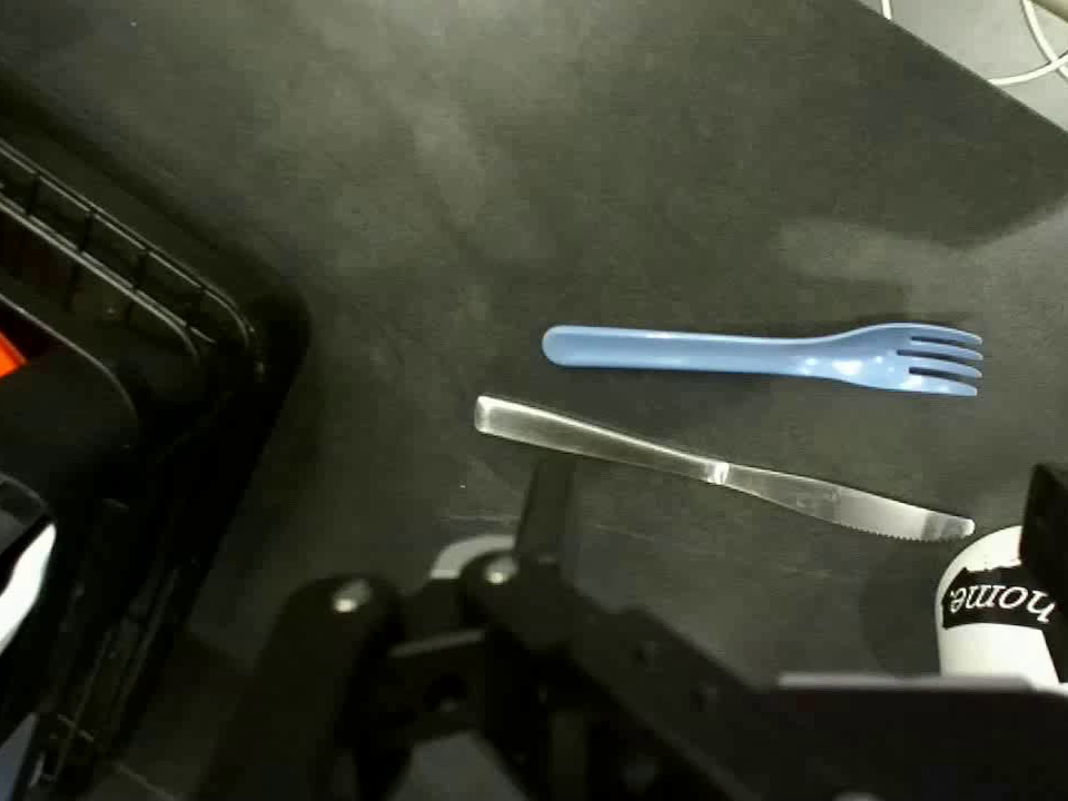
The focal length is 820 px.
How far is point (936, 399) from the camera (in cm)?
31.8
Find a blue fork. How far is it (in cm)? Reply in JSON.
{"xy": [760, 354], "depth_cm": 32.2}
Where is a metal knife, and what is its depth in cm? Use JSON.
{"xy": [721, 472], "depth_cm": 35.2}
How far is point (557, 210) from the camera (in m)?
0.33
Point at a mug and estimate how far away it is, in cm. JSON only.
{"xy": [995, 606], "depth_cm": 29.3}
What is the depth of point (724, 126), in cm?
29.9
